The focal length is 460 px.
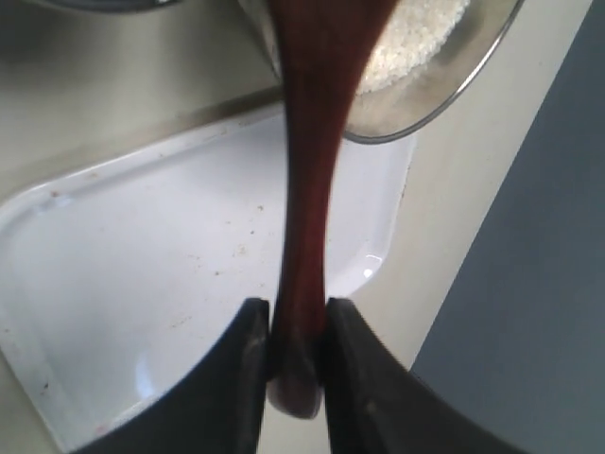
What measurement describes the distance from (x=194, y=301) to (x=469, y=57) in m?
0.187

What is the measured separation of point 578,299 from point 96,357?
1.615 feet

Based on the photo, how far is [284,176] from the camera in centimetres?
25.7

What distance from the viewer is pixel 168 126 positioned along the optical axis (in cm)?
19.2

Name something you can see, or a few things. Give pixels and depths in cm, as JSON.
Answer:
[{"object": "bowl", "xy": [444, 90], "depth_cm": 20.9}, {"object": "white tray", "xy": [143, 265], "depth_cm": 22.1}]

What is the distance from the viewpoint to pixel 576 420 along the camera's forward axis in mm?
557

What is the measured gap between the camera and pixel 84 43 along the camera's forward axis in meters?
0.155

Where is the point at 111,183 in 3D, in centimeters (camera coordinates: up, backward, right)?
(0.9, -18.7, -7.6)

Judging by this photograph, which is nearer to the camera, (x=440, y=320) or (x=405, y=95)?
(x=405, y=95)

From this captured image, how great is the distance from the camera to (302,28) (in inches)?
3.11

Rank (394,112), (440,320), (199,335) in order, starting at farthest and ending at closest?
(440,320), (199,335), (394,112)

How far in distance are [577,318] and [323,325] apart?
1.702 feet

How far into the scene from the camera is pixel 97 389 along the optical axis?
0.798 ft

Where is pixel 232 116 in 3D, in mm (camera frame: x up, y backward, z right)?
(41, -210, -31)

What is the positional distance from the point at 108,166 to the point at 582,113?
1.490 ft

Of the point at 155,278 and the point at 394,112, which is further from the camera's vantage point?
the point at 155,278

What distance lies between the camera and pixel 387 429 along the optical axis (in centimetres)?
6.4

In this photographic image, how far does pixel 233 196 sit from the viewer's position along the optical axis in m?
0.238
